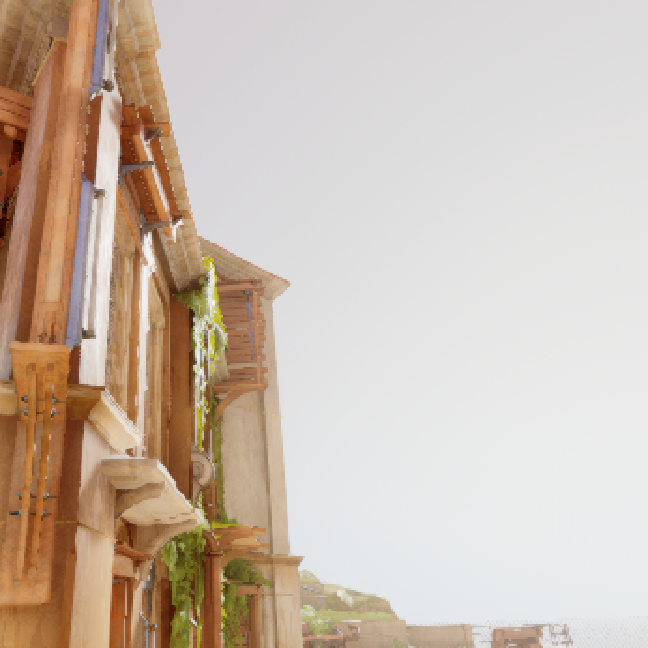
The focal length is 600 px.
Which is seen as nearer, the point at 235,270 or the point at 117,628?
the point at 117,628

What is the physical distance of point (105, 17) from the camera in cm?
513

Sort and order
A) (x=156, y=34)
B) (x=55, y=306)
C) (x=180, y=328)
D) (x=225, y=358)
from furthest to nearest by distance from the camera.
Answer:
1. (x=225, y=358)
2. (x=180, y=328)
3. (x=156, y=34)
4. (x=55, y=306)

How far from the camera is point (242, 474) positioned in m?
15.7

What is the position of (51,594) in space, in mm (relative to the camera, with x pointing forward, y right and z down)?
(3569, -1746, 1728)

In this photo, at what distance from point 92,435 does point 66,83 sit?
2.85m

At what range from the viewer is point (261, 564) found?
14898 mm

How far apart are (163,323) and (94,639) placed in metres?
6.59

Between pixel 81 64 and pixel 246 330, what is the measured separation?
12.1 m

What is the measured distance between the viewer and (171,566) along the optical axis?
318 inches

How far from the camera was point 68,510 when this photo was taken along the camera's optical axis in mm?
3819

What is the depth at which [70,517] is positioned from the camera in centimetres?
381

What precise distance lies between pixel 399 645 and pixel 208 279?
73.3ft

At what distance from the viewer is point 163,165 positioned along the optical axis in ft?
24.9

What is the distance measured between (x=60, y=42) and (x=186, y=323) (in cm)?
543

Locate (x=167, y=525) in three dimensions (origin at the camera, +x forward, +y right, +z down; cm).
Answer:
(672, -185, 234)

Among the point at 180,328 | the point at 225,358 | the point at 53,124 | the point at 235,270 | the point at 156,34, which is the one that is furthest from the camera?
the point at 235,270

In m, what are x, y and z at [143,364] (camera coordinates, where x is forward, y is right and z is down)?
(7.83, -2.49, 0.55)

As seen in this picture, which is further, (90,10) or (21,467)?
(90,10)

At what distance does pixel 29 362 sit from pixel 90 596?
195cm

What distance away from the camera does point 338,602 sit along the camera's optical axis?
31503 millimetres

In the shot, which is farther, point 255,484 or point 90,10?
point 255,484

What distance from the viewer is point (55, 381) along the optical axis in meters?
3.34
